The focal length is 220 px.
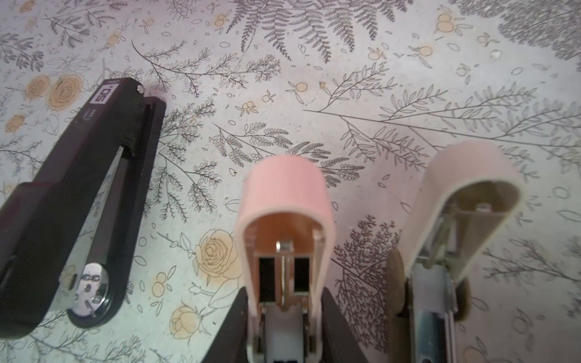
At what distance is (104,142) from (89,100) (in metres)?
0.04

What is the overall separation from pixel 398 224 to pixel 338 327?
0.08 m

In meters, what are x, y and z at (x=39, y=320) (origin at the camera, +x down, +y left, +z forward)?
(0.062, 0.119, 0.106)

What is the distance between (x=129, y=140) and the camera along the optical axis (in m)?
0.15

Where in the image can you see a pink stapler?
(286, 200)

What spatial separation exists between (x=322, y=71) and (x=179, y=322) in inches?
7.13

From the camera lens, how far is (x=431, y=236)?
0.08 meters

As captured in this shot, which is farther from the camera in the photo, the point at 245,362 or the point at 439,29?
the point at 439,29

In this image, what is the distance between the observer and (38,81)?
220 millimetres

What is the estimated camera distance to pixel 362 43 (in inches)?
6.52

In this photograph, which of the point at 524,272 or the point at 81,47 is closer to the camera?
the point at 524,272

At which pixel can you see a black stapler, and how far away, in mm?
[65,204], 115 mm

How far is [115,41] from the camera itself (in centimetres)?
21.7

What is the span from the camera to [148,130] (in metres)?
0.17

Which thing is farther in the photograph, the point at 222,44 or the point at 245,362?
the point at 222,44

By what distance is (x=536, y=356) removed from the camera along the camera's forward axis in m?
0.10

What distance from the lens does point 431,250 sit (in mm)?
91

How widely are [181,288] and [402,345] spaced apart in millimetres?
124

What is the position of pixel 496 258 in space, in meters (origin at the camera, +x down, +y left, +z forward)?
(0.036, -0.104, 0.117)
